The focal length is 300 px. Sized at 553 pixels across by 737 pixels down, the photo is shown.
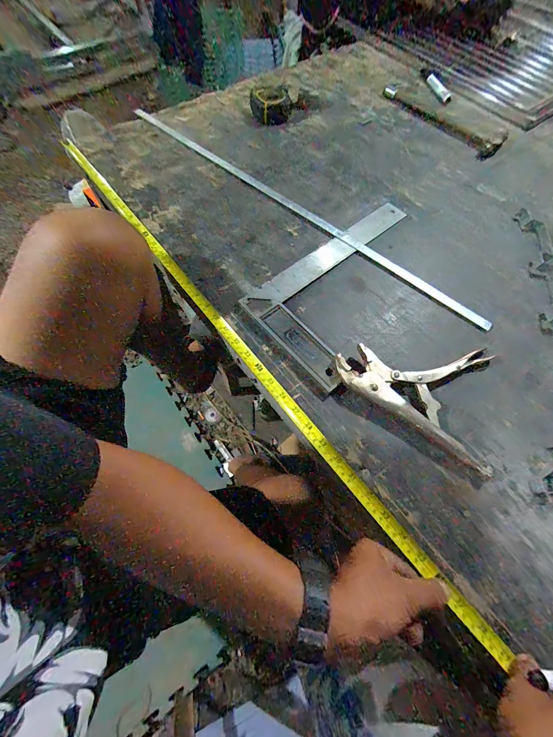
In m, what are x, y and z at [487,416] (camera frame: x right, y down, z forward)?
(0.272, 0.062, 0.383)

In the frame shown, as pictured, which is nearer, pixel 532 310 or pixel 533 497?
pixel 533 497

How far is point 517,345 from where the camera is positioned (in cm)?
41.6

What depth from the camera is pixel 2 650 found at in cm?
23.9

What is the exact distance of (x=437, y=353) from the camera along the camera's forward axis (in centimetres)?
41.6

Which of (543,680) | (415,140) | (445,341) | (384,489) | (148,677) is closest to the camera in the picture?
(543,680)

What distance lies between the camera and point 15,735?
8.18 inches

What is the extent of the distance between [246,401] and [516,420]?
0.857 metres

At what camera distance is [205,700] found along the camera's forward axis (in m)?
0.784

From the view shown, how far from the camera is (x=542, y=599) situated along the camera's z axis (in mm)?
302

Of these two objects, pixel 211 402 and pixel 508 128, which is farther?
pixel 211 402

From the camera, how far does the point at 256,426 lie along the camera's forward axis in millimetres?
1083

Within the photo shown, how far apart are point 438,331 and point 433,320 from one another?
20mm

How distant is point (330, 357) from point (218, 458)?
0.819m

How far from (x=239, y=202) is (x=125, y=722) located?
1.291 metres

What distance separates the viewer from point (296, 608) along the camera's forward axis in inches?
9.58

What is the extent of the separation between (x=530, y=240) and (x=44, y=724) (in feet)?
2.652

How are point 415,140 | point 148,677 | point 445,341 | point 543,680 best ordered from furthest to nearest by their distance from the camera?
point 148,677 → point 415,140 → point 445,341 → point 543,680

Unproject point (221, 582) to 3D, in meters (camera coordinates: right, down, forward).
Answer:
(-0.049, 0.188, 0.262)

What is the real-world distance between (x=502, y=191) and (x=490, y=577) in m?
0.609

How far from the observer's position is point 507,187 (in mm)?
537

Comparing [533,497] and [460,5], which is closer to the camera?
[533,497]

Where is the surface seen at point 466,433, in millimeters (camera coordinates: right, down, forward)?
(238, 81, 370)
